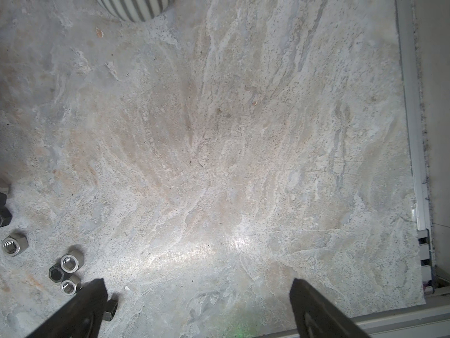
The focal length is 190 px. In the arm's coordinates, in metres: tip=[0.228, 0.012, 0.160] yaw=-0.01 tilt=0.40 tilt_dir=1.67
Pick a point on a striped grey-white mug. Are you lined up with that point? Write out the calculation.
Striped grey-white mug: pixel (134, 11)
Going straight down, the gripper lands at: (200, 215)
Gap right in the image ≈ -0.064 m
Gap up in the image ≈ 0.201 m
Image right, in the arm's axes = (cos(yaw), sin(yaw)) = (cos(-0.01), sin(-0.01)) = (1.000, -0.010)
Image up, in the arm's axes = (-sin(yaw), cos(yaw)) = (0.010, 1.000)
Move = gap right × image right + gap up × image up = -0.064 × (1.000, -0.010) + 0.201 × (0.010, 1.000) = (-0.062, 0.202) m
Goal = tip + move = (0.228, 0.012) + (-0.062, 0.202) = (0.166, 0.214) m
Length of the move = √((-0.062)² + 0.202²) = 0.211 m
Lined up (within 0.02 m)? 0.211 ≥ 0.02, so no
